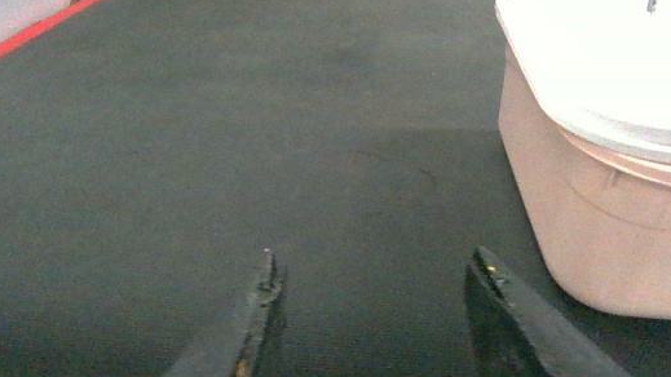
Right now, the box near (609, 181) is 252 mm from the gripper tips.
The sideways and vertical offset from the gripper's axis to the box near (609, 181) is 157 mm to the right and 97 mm down.
